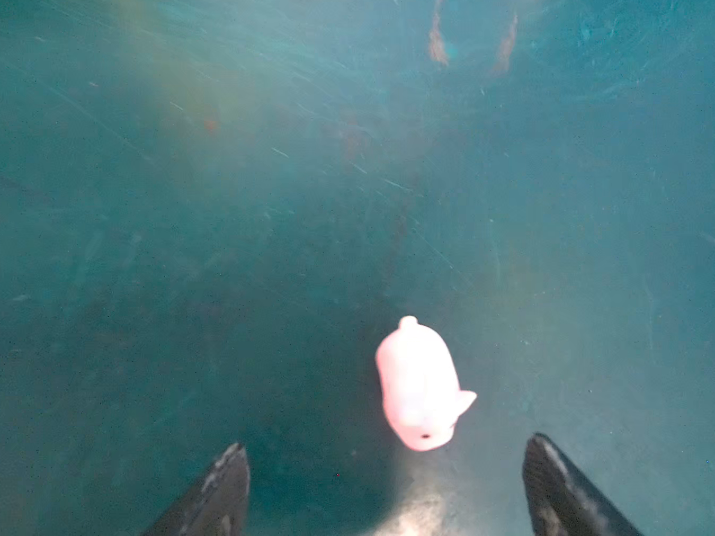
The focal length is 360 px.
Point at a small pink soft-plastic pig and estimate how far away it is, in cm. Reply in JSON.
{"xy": [427, 400], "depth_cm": 13.7}
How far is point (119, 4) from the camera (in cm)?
16.9
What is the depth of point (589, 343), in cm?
18.0
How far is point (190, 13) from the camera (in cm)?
17.6
